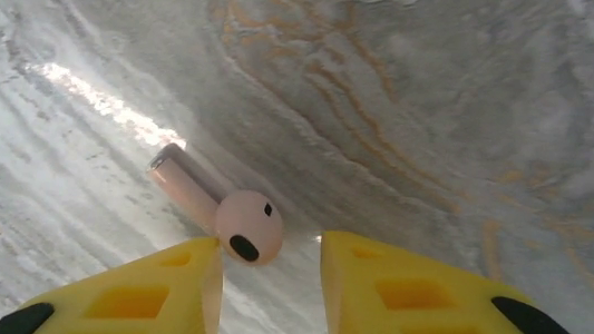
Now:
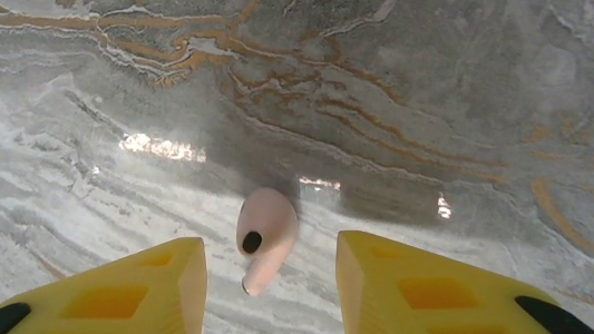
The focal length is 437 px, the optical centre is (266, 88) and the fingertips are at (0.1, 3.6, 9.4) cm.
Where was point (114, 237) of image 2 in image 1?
[19, 140]
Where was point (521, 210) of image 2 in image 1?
[461, 248]
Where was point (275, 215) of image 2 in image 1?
[215, 175]
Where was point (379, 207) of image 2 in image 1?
[326, 200]
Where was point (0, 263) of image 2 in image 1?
out of view
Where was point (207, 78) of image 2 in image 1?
out of view
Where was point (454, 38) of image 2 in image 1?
[470, 50]
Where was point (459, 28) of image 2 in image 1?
[479, 42]
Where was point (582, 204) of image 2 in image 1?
[520, 260]
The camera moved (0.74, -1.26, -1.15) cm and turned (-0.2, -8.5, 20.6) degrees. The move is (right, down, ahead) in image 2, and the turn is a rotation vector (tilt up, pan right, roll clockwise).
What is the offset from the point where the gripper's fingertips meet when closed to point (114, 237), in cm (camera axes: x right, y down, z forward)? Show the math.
Same point in image 1: (19, 140)
Lens distortion: small
Corrected for the turn = (19, 140) rotated by (0.2, 8.5, -20.6) degrees = (128, 202)
Parallax in y = 202 − 237 = -35 px
Pixels from centre = 202 − 88 = 114 px
Depth = (focal length × move down − pixels from centre × move ahead) ÷ parallax = (437 × (-1.26) − 114 × (-1.15)) ÷ (-35) = (-550.62 − (-131.1)) ÷ (-35) = -419.52 ÷ (-35) = 12.0 cm
Right of the camera = (x − centre x) × depth ÷ focal length = (114 − 266) × 12.0 ÷ 437 = -4.2 cm
Down from the camera = (y − centre y) × depth ÷ focal length = (237 − 88) × 12.0 ÷ 437 = 4.1 cm
Offset = (right, down, depth) − fingertips = (-4.2, 4.1, 12.0) − (0.1, 3.6, 9.4) = (-4.3, 0.5, 2.6) cm
Between the fingers? no
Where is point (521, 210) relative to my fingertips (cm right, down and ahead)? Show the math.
Same point in image 1: (461, 248)
Lens distortion: small
Corrected for the turn = (461, 248) rotated by (0.2, 8.5, -20.6) degrees = (593, 163)
Parallax in x = 593 − 521 = 72 px
Pixels from centre = 593 − 266 = 327 px
Depth = (focal length × move right − pixels from centre × move ahead) ÷ parallax = (437 × 0.74 − 327 × (-1.15)) ÷ 72 = (323.38 − (-376.05)) ÷ 72 = 699.43 ÷ 72 = 9.7 cm
Right of the camera = (x − centre x) × depth ÷ focal length = (521 − 266) × 9.7 ÷ 437 = 5.7 cm
Down from the camera = (y − centre y) × depth ÷ focal length = (210 − 88) × 9.7 ÷ 437 = 2.7 cm
Offset = (right, down, depth) − fingertips = (5.7, 2.7, 9.7) − (0.1, 3.6, 9.4) = (5.6, -0.9, 0.3) cm
Between the fingers? no
